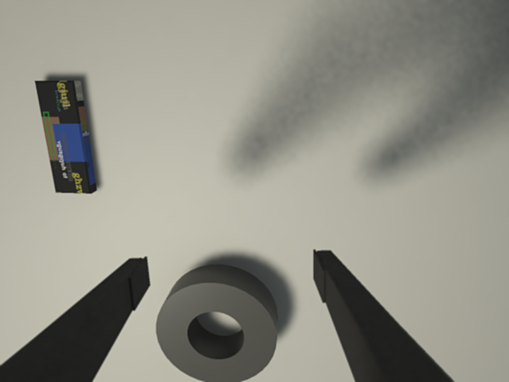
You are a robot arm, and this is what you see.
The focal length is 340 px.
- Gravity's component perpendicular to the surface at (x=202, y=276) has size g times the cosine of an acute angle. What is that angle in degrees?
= 90
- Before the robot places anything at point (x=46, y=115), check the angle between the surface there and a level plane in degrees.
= 1
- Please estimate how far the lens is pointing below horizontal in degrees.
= 72
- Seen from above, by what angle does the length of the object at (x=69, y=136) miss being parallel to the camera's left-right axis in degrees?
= 90
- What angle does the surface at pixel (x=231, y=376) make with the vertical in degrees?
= 90
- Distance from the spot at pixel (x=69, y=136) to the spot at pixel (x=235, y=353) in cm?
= 14.6
